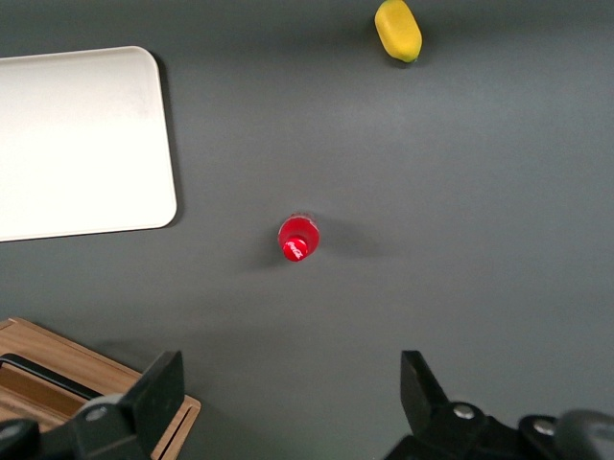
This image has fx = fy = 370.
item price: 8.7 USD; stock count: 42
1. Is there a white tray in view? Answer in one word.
Yes
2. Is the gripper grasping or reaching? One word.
Reaching
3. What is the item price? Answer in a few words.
8.7 USD
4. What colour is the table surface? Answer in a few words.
Dark grey
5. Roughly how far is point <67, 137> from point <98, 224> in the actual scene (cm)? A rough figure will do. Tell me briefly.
The segment joining point <67, 137> and point <98, 224> has a length of 14 centimetres.
